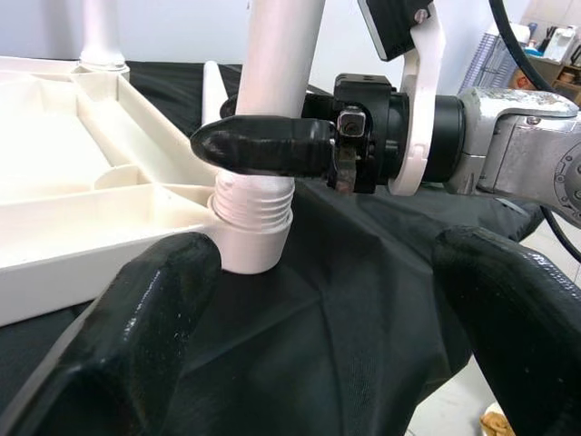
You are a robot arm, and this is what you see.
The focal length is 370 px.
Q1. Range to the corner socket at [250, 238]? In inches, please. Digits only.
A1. 7.6

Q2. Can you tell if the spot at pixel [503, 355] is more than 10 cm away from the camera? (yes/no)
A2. no

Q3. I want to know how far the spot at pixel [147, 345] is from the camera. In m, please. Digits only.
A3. 0.061

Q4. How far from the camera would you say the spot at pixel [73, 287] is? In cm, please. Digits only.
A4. 15.9

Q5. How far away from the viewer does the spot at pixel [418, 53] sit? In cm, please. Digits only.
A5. 15.7

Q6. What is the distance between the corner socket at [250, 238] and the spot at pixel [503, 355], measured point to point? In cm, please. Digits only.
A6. 13.9

